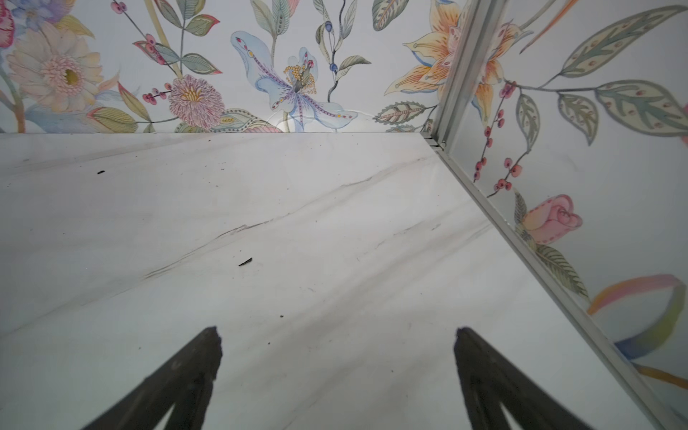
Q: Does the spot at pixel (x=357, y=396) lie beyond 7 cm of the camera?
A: yes
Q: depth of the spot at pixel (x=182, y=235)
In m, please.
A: approx. 0.245 m
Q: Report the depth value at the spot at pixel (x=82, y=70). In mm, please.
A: approx. 373 mm
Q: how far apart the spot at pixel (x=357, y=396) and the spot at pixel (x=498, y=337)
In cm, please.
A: approx. 12.2 cm
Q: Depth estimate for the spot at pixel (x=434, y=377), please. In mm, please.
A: approx. 169 mm
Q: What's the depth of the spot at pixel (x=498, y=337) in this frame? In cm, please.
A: approx. 19.2 cm
